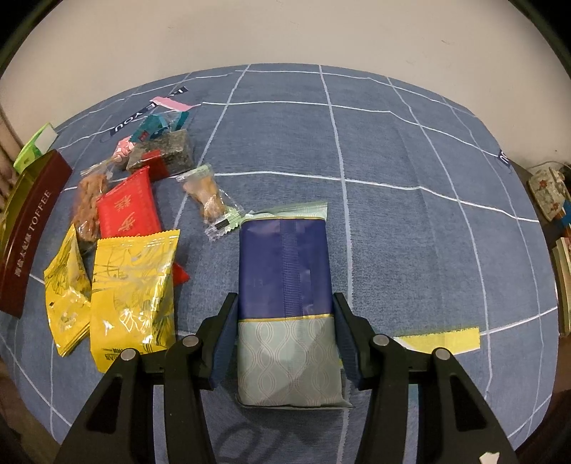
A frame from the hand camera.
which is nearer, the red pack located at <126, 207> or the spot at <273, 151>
It's the red pack located at <126, 207>.
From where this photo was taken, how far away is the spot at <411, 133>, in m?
I'd estimate 0.206 m.
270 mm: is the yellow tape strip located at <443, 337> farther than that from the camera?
no
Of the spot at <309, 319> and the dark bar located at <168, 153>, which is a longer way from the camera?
The more distant is the dark bar located at <168, 153>.
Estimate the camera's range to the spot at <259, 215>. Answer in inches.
Maybe 5.3 in.
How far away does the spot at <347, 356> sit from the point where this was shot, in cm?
That's 8.0 cm.
